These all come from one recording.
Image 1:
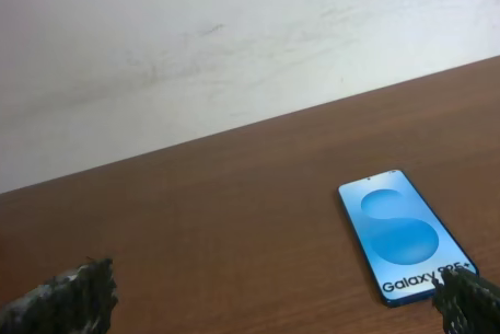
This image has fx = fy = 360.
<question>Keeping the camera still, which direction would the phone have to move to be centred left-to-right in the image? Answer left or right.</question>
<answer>left</answer>
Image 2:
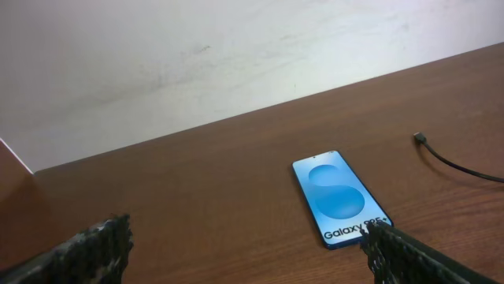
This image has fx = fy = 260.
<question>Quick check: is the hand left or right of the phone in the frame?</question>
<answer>left</answer>
